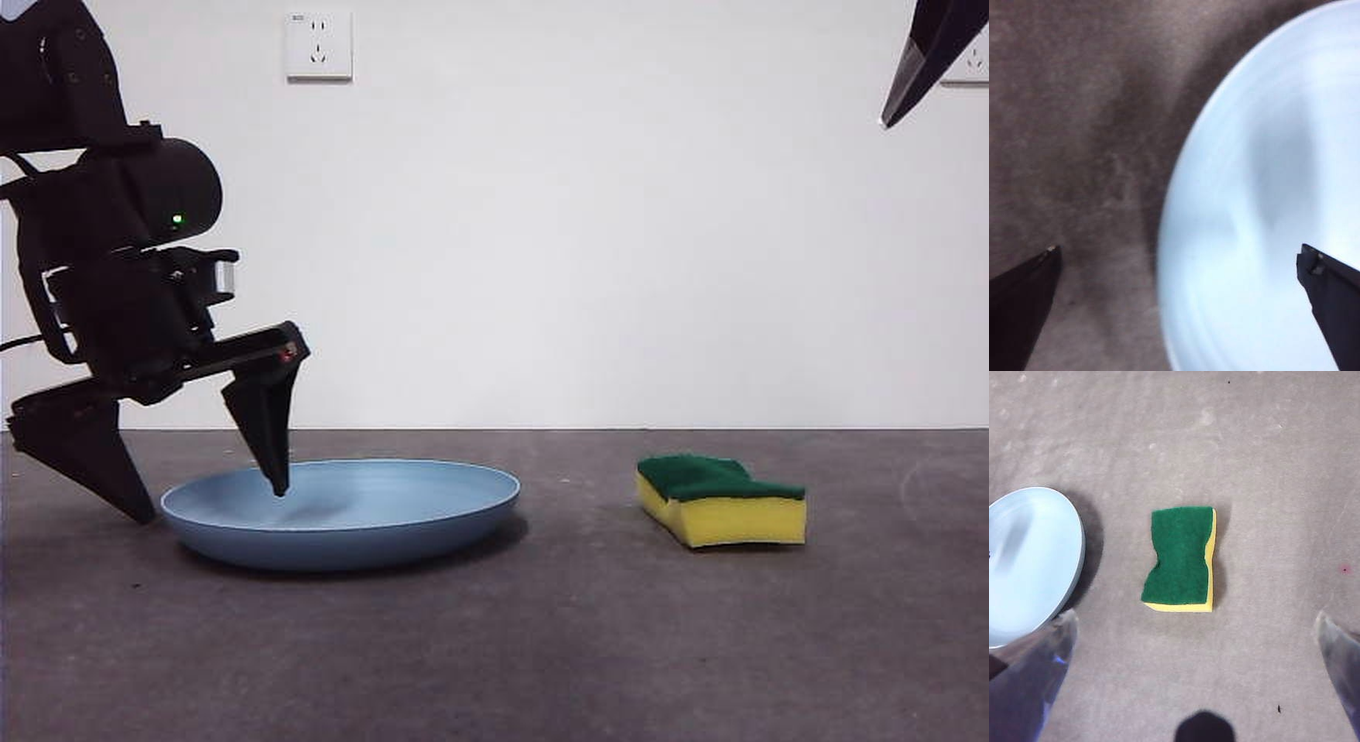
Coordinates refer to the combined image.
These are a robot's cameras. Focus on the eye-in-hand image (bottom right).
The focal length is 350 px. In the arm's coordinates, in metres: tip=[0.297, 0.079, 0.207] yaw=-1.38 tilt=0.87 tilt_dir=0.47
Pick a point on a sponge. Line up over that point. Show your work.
Sponge: pixel (1180, 558)
Where the gripper would land: (1265, 681)
Error right in the picture ≈ -0.068 m
Error up in the picture ≈ 0.108 m
Picture right, in the arm's axes = (cos(yaw), sin(yaw)) = (cos(-1.38), sin(-1.38)) = (0.190, -0.982)
Picture up, in the arm's axes = (-sin(yaw), cos(yaw)) = (0.982, 0.190)
Move = error right × picture right + error up × picture up = -0.068 × (0.190, -0.982) + 0.108 × (0.982, 0.190) = (0.093, 0.087) m
Goal = tip + move = (0.297, 0.079) + (0.093, 0.087) = (0.390, 0.166) m
Distance to move = √(0.093² + 0.087²) = 0.127 m
Lined up to begin with (within 0.02 m)? 0.127 ≥ 0.02, so no
